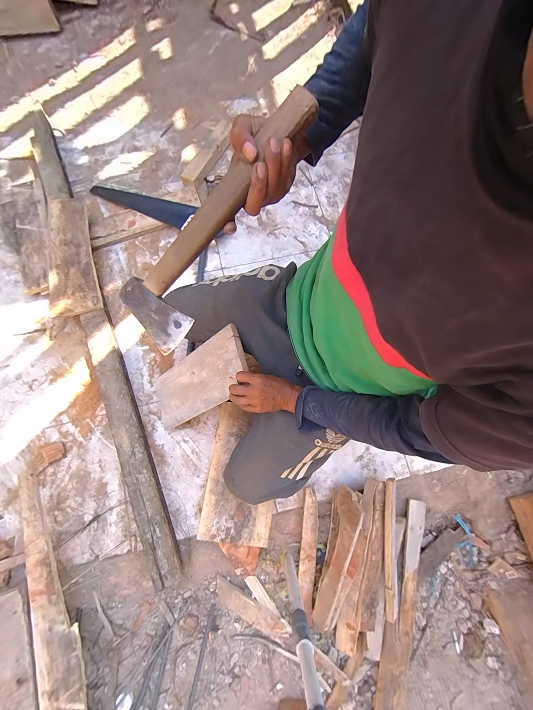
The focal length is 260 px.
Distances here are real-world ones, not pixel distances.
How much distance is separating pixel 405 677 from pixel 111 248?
1549 mm

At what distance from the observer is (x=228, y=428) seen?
71.1 cm

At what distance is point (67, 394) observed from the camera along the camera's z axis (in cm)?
77.7

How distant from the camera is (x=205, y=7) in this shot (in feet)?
3.966

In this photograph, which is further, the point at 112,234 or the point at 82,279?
the point at 112,234

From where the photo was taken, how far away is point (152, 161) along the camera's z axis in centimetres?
102.5

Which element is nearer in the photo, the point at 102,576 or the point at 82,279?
the point at 102,576

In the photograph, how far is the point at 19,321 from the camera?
33.33 inches

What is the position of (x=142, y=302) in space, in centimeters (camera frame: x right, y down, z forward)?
(-17.0, -6.9, 35.9)

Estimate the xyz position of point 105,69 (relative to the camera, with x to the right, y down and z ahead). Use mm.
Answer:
(-690, -1215, 1179)

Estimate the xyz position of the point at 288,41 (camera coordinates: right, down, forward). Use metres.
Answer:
(0.100, -1.369, 1.211)

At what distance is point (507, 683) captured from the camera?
642 millimetres

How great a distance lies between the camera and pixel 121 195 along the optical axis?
3.267 ft

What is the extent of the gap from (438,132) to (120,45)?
1755mm

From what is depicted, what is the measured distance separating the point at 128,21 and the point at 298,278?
164.0 centimetres

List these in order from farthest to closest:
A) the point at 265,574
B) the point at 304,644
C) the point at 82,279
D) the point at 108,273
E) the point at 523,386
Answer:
the point at 108,273, the point at 82,279, the point at 265,574, the point at 304,644, the point at 523,386

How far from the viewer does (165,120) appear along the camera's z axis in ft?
3.554

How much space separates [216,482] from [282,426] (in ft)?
0.995

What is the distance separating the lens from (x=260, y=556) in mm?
682

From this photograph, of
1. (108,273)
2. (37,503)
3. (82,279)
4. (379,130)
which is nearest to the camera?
(379,130)

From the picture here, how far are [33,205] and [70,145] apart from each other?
0.324 m

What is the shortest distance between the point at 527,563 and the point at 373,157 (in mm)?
1102

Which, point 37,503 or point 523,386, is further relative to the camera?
point 37,503
